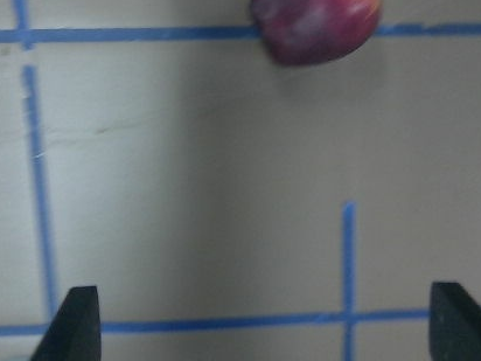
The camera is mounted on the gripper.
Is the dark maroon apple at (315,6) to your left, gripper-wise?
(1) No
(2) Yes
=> 1
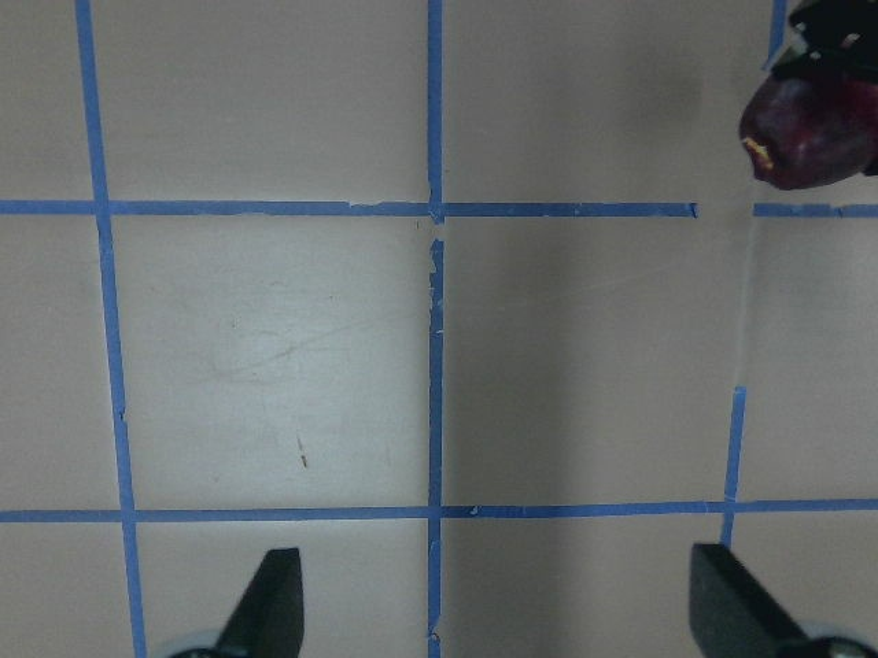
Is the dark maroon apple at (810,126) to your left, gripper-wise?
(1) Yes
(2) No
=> 2
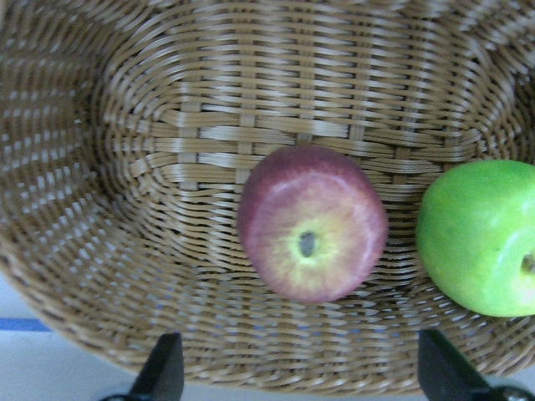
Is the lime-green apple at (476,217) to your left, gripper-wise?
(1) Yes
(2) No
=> 2
